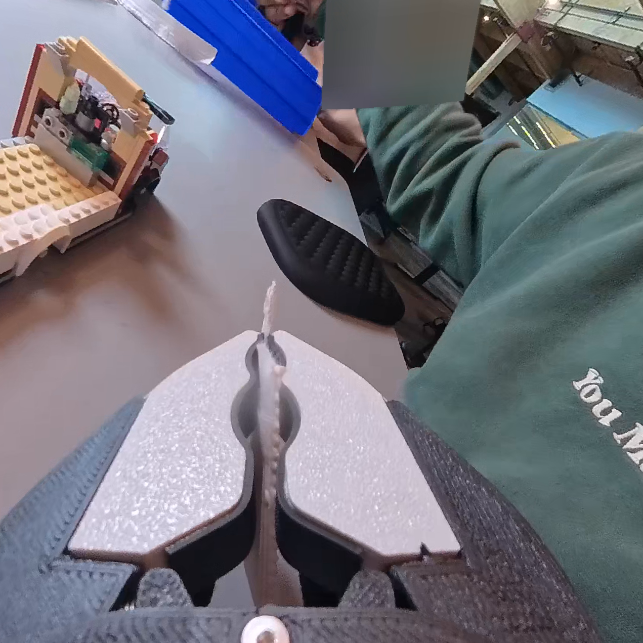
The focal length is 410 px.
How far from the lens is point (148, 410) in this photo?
86 mm

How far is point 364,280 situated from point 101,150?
0.879ft

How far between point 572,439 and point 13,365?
297mm

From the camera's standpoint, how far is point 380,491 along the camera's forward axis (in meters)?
0.07

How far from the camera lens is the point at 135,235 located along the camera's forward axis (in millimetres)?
242

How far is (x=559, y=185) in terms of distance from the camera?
398 mm

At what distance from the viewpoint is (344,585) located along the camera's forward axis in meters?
0.07

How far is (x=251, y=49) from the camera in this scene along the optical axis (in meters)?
0.67

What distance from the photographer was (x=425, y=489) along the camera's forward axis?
2.94 inches

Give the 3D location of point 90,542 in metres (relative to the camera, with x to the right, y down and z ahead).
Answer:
(-0.037, 0.035, 0.057)

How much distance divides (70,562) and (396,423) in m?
0.07

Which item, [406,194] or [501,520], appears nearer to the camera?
[501,520]

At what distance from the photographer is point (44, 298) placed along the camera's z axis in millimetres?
169

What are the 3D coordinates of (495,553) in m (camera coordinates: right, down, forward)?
(0.027, 0.037, 0.065)

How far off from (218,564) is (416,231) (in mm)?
515

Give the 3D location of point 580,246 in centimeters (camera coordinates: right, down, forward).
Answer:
(18.9, -5.2, 34.1)

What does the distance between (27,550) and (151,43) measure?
586mm

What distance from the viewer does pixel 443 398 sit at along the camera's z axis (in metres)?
0.33

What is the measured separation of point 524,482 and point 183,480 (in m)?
0.25
